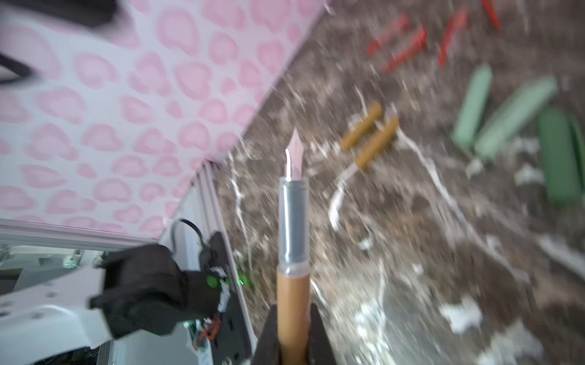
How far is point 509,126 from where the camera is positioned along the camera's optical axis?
0.148 metres

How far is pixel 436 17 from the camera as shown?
222 mm

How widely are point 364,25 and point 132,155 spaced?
20.09 inches

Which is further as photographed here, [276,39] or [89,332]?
[276,39]

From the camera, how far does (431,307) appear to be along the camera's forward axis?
15.6 centimetres

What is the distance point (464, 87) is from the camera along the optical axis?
0.185 m

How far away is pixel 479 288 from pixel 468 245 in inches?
1.08

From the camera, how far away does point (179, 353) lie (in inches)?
14.08

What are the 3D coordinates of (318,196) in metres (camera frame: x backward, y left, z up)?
(-0.260, -0.035, -0.016)

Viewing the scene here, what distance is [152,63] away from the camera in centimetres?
38.6

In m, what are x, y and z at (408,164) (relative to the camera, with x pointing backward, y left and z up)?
(-0.198, -0.113, 0.017)

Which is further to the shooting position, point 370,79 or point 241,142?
point 241,142

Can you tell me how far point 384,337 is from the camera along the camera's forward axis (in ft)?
0.560

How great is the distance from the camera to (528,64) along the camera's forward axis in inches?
6.28

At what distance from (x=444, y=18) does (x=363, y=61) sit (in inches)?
3.44

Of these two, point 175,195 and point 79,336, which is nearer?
point 79,336

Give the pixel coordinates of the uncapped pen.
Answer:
(293, 240)

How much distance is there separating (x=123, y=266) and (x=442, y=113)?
365mm
